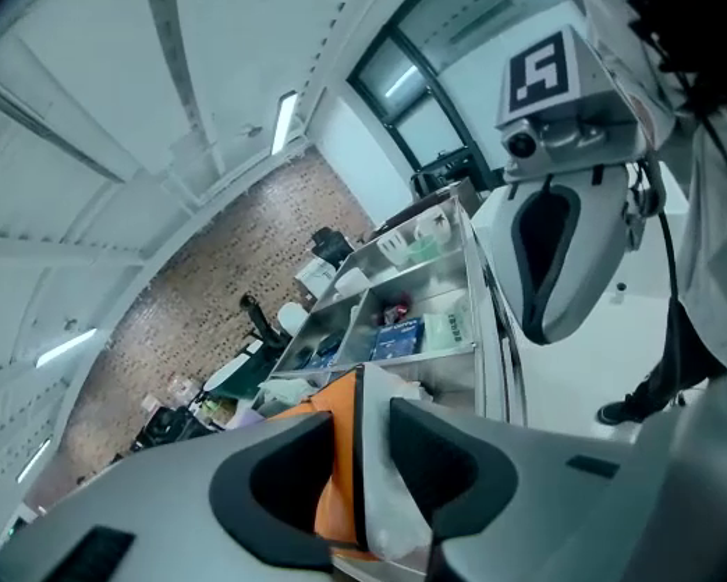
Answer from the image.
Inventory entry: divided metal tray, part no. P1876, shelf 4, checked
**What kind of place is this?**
An indoor room with a brick wall

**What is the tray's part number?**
P1876

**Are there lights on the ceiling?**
Yes, several long lights are on the ceiling.

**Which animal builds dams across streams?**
The beaver

**In this picture, how far from the camera is the spot at pixel 343,293? A rough figure will do. Reply in plain English.**
22 inches or so.

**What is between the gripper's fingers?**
An orange and whitish item with a dark edge

